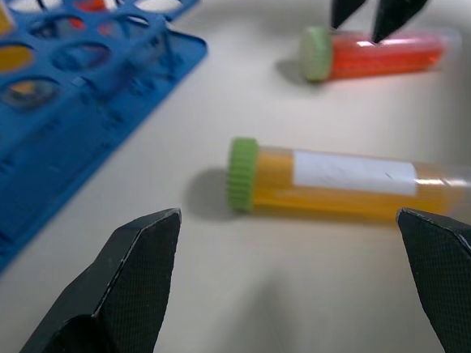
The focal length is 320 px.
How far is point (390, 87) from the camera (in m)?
0.218
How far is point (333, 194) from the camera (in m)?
0.145
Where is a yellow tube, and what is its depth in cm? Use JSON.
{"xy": [348, 183], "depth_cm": 14.5}
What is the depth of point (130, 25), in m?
0.194
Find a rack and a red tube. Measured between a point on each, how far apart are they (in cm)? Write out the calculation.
Rack: at (74, 108), depth ≈ 15.1 cm
Red tube: at (378, 53), depth ≈ 21.7 cm
Gap across the image ≈ 17.7 cm
Depth gap = 21.7 - 15.1 = 6.6 cm
Total distance = sqrt(gap across the image^2 + depth gap^2) = sqrt(17.7^2 + 6.6^2) = 18.9 cm
